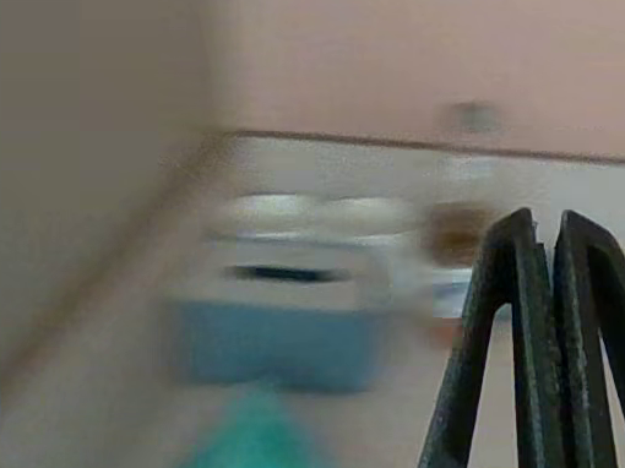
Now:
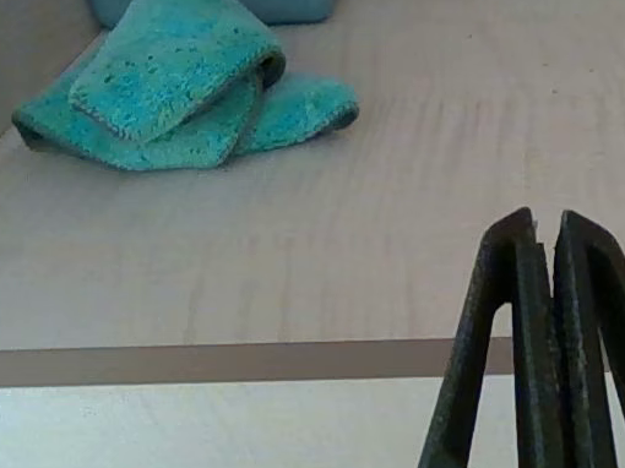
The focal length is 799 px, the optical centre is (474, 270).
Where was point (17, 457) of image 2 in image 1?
out of view
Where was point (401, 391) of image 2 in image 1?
out of view
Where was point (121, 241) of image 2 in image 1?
out of view
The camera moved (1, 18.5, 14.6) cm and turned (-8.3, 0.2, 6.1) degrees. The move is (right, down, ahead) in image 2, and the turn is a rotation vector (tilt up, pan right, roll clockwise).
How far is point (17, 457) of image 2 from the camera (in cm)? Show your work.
In image 1: out of view, so can't triangulate
Depth ≈ 32.9 cm
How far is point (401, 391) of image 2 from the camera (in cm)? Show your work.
In image 1: out of view, so can't triangulate
Depth ≈ 30.5 cm
